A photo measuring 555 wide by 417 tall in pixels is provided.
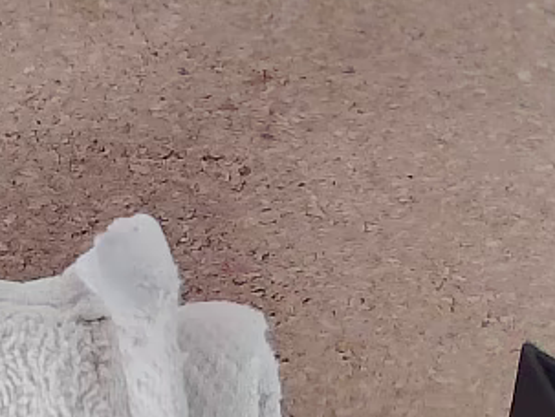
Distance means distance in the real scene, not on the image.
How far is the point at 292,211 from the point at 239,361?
0.03 m

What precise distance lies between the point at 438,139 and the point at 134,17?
0.196ft

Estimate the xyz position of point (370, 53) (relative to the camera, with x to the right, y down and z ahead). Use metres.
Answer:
(0.017, -0.028, 0.182)

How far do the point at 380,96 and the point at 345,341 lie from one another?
0.04 m

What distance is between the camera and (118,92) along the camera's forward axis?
18.0cm

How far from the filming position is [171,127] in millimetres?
179

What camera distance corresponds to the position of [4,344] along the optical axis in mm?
164

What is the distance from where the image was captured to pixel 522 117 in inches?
7.11

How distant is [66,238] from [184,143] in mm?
27

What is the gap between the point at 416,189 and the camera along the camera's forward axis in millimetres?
178

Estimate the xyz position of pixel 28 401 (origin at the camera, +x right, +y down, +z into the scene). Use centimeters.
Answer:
(-4.1, 3.2, 16.0)

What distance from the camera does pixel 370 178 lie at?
0.18 meters

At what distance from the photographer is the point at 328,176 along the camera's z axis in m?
0.18

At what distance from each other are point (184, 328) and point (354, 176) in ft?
0.13

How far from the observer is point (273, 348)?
172 millimetres

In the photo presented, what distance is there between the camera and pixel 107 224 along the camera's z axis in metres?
0.17

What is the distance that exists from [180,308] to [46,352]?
24 millimetres

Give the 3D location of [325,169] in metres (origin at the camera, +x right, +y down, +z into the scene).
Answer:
(0.008, -0.007, 0.178)
